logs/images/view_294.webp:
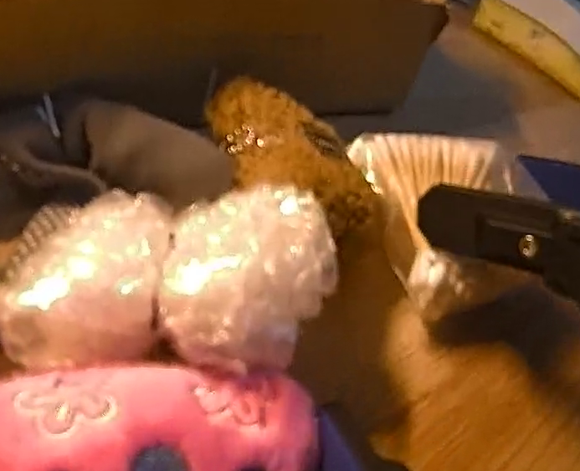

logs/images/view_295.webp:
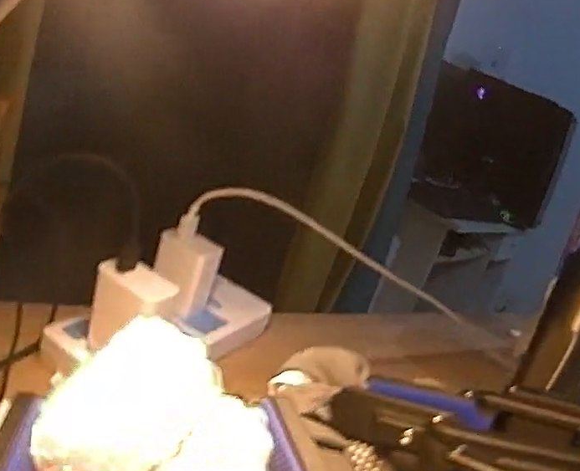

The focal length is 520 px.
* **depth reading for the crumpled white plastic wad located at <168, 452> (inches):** 4.2
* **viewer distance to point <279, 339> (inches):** 17.5
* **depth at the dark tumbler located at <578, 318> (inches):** 16.3
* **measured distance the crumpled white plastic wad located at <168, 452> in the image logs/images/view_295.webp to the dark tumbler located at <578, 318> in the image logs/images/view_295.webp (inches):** 16.9
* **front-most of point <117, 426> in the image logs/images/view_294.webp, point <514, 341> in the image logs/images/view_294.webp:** point <117, 426> in the image logs/images/view_294.webp
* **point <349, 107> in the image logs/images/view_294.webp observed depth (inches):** 9.5
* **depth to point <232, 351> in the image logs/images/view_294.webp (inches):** 3.9
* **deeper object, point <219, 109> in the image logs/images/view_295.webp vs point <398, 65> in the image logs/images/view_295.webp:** point <398, 65> in the image logs/images/view_295.webp
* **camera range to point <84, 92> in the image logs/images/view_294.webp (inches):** 6.4
